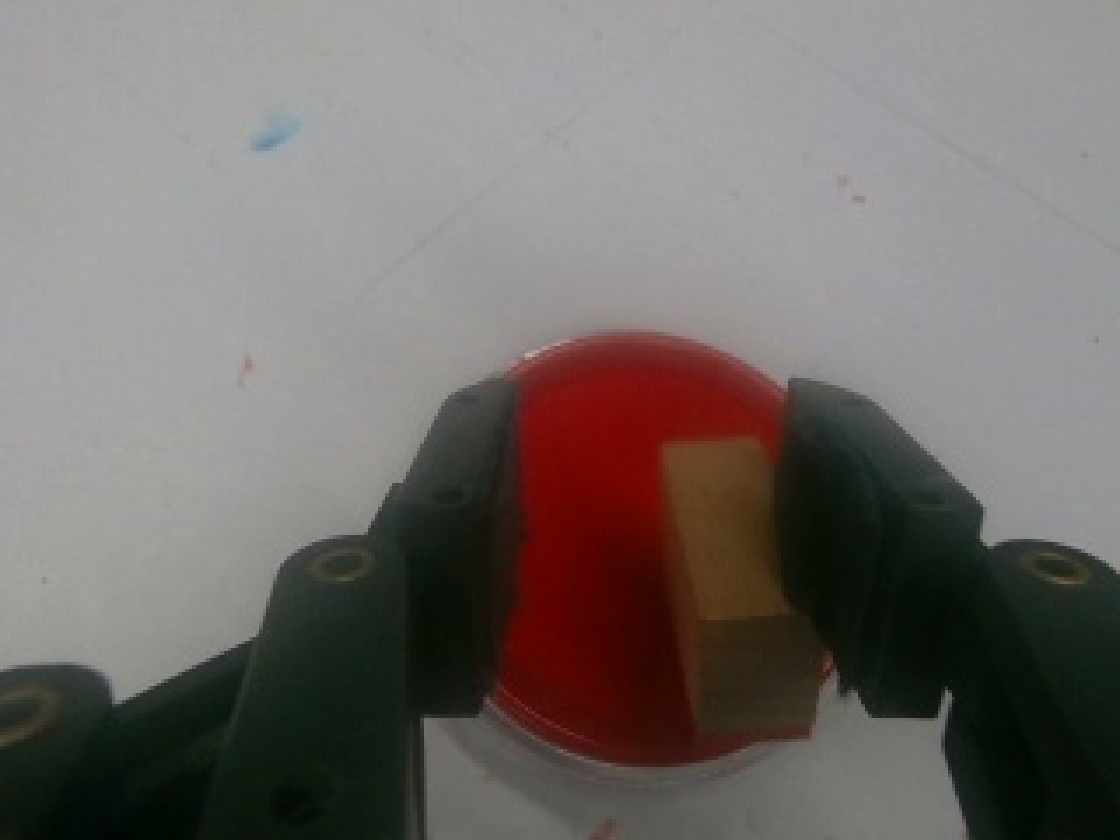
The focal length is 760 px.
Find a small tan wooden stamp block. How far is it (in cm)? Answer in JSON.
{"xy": [736, 586], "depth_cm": 8.8}
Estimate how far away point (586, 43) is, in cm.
19.9
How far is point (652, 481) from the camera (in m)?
0.135
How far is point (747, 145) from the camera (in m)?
0.191
